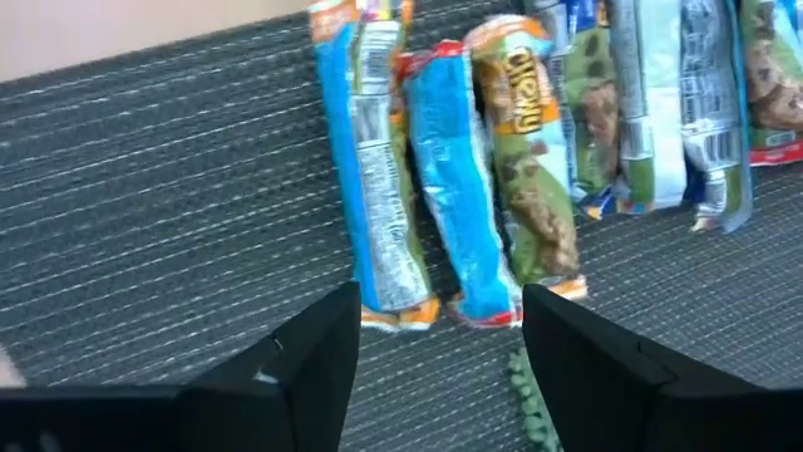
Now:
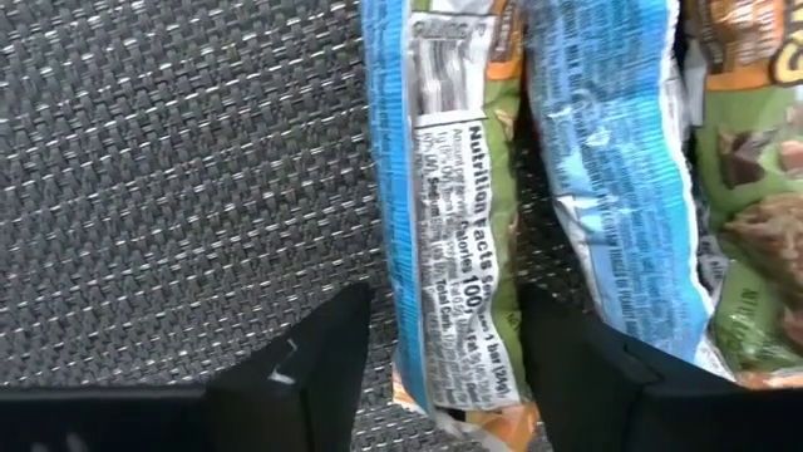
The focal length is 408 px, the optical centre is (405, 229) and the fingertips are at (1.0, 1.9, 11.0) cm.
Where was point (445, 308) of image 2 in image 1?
[382, 242]
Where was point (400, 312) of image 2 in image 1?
[358, 249]
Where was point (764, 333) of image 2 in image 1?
[532, 261]
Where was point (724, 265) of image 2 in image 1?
[517, 228]
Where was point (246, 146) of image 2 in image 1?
[250, 160]
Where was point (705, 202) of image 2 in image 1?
[501, 191]
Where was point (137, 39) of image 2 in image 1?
[188, 96]
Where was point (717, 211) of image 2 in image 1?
[505, 195]
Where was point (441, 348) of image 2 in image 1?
[382, 266]
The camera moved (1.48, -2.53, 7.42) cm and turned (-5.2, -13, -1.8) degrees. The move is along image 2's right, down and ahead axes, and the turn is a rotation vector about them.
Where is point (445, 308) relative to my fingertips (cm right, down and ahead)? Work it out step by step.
In image 1: (382, 242)
Lens distortion: small
With the camera's turn undone = (382, 242) rotated by (5.2, 13, 1.8) degrees = (476, 205)
Shift in y = 205 - 308 = -103 px
Pixels from centre = 205 - 229 = -24 px
Depth = (focal length · move down - pixels from centre · move ahead) / shift = (408 · (-2.53) - (-24) · 7.42) / (-103) = (-1032.24 - (-178.08)) / (-103) = -854.16 / (-103) = 8.3 cm
Right of the camera = (x - centre x) · depth / focal length = (445 - 405) · 8.3 / 408 = 0.8 cm
Down from the camera = (y - centre y) · depth / focal length = (308 - 229) · 8.3 / 408 = 1.6 cm
From the fingertips = (right, down, depth) - fingertips = (0.8, 1.6, 8.3) - (1.0, 1.9, 11.0) = (-0.2, -0.3, -2.7) cm
Would the fingertips close on that exact spot? maybe
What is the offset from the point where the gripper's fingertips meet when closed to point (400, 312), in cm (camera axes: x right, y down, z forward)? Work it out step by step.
In image 1: (358, 249)
Lens distortion: small
With the camera's turn undone = (358, 249) rotated by (5.2, 13, 1.8) degrees = (451, 212)
Shift in y = 212 - 312 = -100 px
Pixels from centre = 212 - 229 = -17 px
Depth = (focal length · move down - pixels from centre · move ahead) / shift = (408 · (-2.53) - (-17) · 7.42) / (-100) = (-1032.24 - (-126.14)) / (-100) = -906.1 / (-100) = 9.1 cm
Right of the camera = (x - centre x) · depth / focal length = (400 - 405) · 9.1 / 408 = -0.1 cm
Down from the camera = (y - centre y) · depth / focal length = (312 - 229) · 9.1 / 408 = 1.9 cm
From the fingertips = (right, down, depth) - fingertips = (-0.1, 1.9, 9.1) - (1.0, 1.9, 11.0) = (-1.1, 0.0, -1.9) cm
Would the fingertips close on that exact spot? yes
